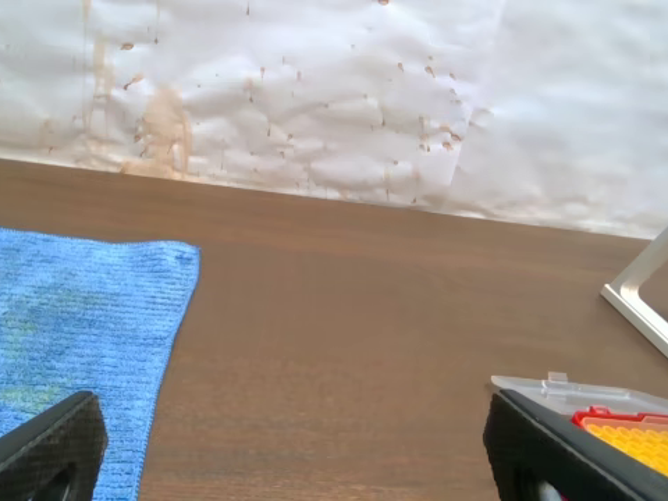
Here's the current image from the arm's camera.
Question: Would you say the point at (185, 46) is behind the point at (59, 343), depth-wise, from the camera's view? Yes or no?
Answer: yes

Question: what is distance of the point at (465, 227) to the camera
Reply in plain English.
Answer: The point at (465, 227) has a depth from the camera of 63.1cm.

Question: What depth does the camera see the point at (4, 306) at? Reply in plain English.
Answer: The distance from the camera to the point at (4, 306) comes out to 32.1cm.

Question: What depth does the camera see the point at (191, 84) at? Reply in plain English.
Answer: Along the camera's viewing axis, the point at (191, 84) is 53.7cm out.

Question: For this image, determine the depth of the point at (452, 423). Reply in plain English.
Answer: The point at (452, 423) lies at roughly 32.8cm from the camera.

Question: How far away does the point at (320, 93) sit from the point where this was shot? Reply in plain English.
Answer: The depth of the point at (320, 93) is 56.4cm.

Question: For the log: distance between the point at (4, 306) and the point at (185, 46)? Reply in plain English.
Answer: The actual distance between the point at (4, 306) and the point at (185, 46) is close to 35.5cm.

